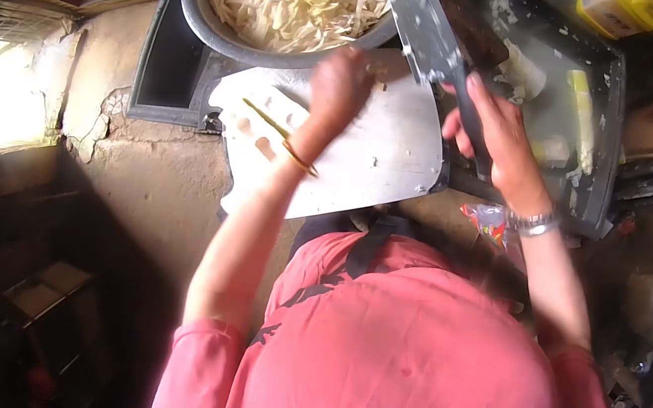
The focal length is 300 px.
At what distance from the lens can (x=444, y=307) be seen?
8.79 inches

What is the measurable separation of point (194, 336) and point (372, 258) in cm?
21.2

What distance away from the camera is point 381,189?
50.1 centimetres

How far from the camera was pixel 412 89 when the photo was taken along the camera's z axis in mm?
486

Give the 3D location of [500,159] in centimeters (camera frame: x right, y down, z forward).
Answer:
(17.7, -5.0, 27.3)

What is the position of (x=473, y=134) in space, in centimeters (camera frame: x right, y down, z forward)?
(15.5, -7.8, 29.2)

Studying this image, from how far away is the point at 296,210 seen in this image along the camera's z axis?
50.0cm

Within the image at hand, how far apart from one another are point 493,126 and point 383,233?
204 millimetres

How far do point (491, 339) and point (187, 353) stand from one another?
24.3 centimetres

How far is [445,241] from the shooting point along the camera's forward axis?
1.36m

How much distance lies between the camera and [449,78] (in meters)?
0.29

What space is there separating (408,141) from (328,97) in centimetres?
21.8

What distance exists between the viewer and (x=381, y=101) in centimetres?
49.1

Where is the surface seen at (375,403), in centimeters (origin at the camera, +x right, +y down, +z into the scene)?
(2.8, 11.7, 15.0)

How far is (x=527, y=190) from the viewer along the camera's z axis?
0.853 ft

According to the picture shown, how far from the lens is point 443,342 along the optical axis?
0.19 metres
